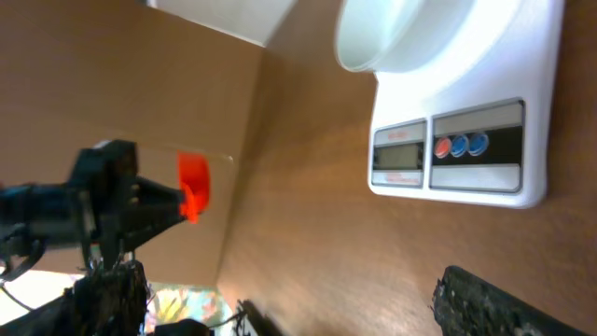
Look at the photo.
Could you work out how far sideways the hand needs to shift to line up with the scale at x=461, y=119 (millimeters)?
115 to the right

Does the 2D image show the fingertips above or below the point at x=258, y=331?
above

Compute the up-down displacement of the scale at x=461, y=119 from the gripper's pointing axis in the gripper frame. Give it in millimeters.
14 up

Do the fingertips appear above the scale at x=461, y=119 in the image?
no

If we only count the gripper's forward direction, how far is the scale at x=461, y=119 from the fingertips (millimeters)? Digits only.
135

